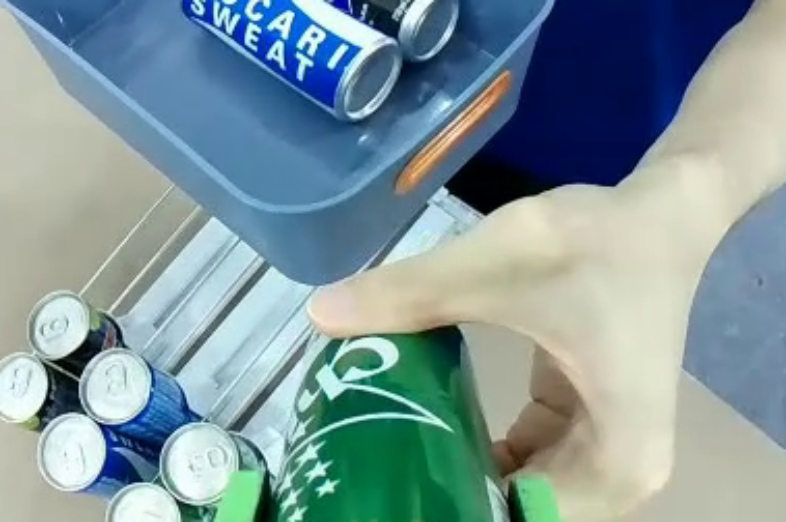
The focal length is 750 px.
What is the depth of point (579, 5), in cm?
50.3
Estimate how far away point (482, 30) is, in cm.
40.5
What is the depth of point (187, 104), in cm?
42.1
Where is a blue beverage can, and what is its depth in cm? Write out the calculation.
Location: (131, 398)
Edges: (115, 432), (158, 370)
Span in the image = √((158 − 115)² + (432 − 370)²) = 75 px
Real span ≈ 5.0 cm
Distance = focal length × real span ÷ span in the image = 750 × 5.0 ÷ 75 = 50.0 cm
